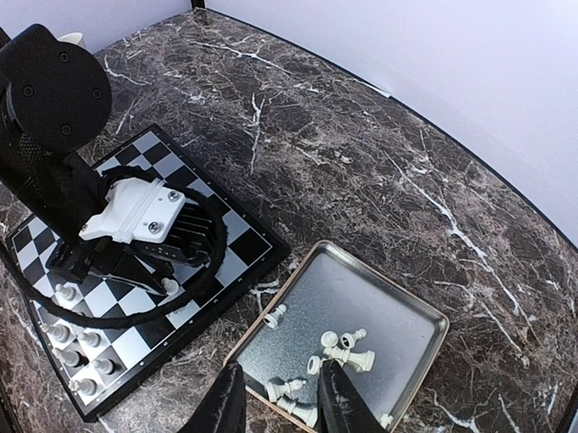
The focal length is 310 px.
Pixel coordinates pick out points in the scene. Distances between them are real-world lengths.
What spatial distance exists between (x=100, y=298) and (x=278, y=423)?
218 millimetres

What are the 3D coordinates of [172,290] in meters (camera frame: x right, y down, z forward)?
(-0.107, 0.072, 0.287)

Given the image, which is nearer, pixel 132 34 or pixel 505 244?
pixel 505 244

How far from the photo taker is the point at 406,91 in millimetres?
477

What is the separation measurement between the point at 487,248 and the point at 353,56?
0.41m

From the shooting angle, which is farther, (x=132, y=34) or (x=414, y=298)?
(x=132, y=34)

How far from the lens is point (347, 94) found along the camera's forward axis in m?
0.48

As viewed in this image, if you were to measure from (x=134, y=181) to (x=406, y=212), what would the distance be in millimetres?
304

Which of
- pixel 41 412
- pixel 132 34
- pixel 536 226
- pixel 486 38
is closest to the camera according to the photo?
pixel 41 412

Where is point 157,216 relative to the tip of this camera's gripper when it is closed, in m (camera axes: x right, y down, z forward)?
(-0.073, -0.052, 0.081)

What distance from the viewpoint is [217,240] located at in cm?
18.2

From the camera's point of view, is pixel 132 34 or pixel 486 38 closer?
pixel 486 38

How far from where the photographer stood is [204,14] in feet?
2.20

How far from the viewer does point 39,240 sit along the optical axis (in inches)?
12.36

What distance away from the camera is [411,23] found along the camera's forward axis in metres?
0.39

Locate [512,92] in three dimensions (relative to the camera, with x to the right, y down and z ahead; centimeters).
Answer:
(32.7, -17.5, 32.7)

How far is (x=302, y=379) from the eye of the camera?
0.857ft

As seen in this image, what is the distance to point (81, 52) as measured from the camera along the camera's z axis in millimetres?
120

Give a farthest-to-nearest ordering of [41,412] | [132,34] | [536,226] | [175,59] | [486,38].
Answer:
[132,34] → [175,59] → [536,226] → [486,38] → [41,412]

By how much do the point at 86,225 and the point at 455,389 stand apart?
362 mm

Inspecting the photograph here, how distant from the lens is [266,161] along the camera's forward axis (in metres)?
0.40

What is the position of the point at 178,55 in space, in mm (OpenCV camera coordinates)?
(-210, -332, 554)

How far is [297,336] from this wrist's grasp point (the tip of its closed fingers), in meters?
0.20

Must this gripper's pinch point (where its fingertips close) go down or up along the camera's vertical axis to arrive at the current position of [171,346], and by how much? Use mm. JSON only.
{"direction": "down", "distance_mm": 70}

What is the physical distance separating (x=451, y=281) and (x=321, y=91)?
35.1 cm

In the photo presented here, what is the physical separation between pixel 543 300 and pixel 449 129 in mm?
308

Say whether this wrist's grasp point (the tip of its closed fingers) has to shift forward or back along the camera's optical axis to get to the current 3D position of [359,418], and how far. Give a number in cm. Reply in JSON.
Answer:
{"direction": "back", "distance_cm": 3.3}
